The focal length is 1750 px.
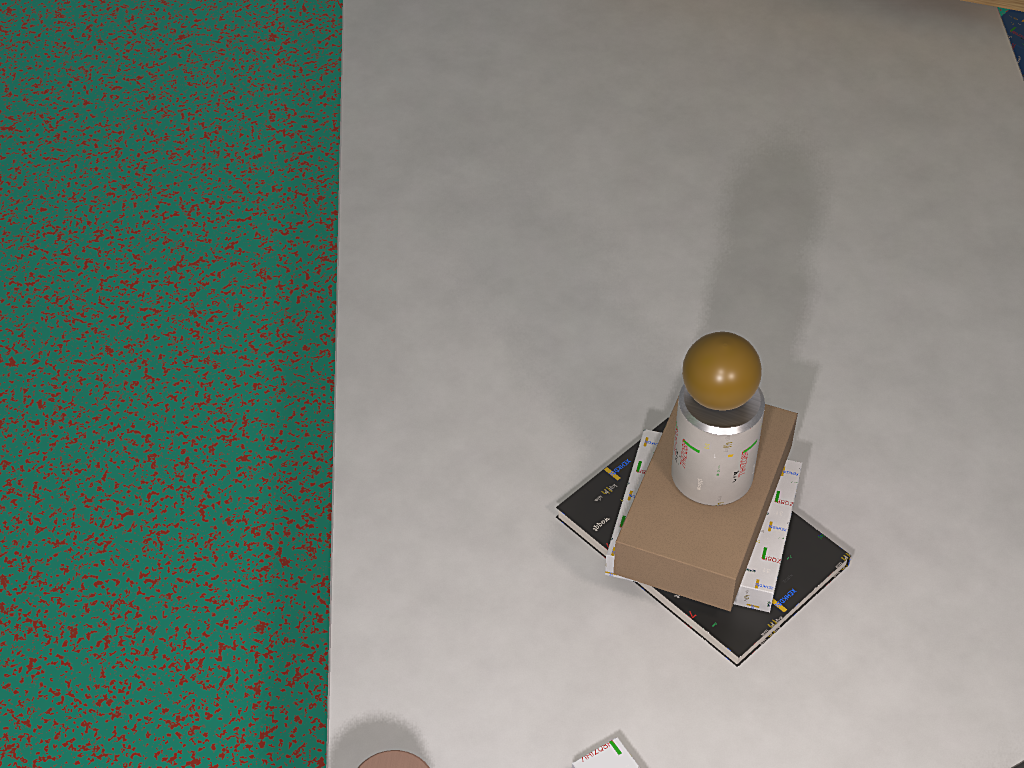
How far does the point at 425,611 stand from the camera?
5.285 ft

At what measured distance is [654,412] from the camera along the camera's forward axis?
5.778 feet

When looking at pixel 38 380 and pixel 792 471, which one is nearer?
pixel 792 471

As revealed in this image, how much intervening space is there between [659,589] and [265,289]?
1346 millimetres

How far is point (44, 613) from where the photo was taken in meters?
2.403

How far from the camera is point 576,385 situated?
5.855 feet

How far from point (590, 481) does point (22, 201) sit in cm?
158.4

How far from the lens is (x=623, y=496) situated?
5.489ft

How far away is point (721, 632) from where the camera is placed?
5.165ft

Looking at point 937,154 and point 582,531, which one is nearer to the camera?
point 582,531

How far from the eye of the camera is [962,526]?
5.472 feet

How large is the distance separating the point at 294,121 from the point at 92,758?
1.243m

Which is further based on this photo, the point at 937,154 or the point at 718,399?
the point at 937,154

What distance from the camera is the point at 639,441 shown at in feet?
5.630

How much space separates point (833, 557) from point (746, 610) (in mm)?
104

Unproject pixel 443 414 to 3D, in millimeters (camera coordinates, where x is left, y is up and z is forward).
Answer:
(69, -31, 1761)

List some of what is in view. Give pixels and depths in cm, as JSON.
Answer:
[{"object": "box", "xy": [695, 532], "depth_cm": 154.2}, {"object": "can", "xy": [716, 449], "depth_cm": 149.4}]

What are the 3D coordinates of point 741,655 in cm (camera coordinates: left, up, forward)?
(-20.5, -24.2, 155.9)
